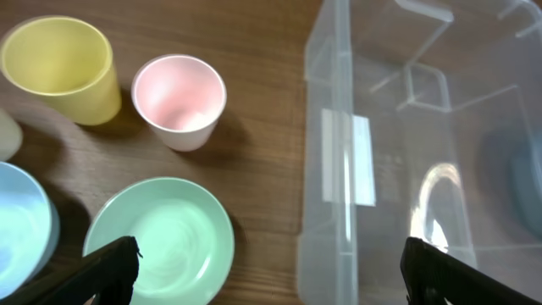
Query: Camera's-eye view: which sideways move, left or right, would carry the gripper clear of the yellow cup at [57, 64]?
Result: right
Query: Consider two statements: the yellow cup at [57, 64] is to the right of the pink cup at [178, 87], and the yellow cup at [57, 64] is to the left of the pink cup at [178, 87]. Which statement fails, the second claim or the first claim?
Result: the first claim
Query: If the image were mistakenly rotated 180 degrees, which side of centre would the light blue bowl at [29, 215] land on, left or right?
Result: right
Query: If the gripper moved sideways into the pink cup at [178, 87], which side of the gripper, left or right, would trail behind the contact, as the camera sees it?
Result: right
